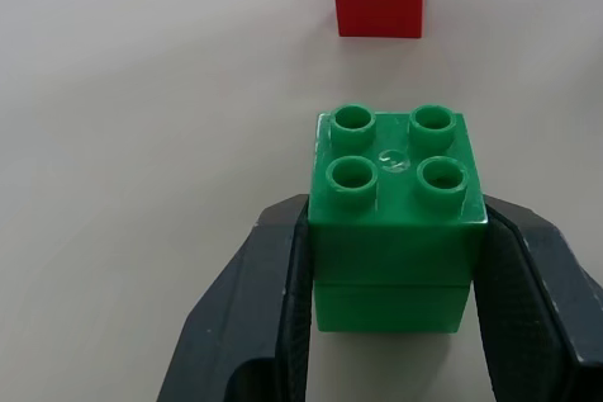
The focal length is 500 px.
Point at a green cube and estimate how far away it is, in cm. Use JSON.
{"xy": [397, 209], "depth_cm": 8.7}
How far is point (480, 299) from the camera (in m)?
0.090
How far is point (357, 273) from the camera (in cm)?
9.4
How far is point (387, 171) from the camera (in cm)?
9.4
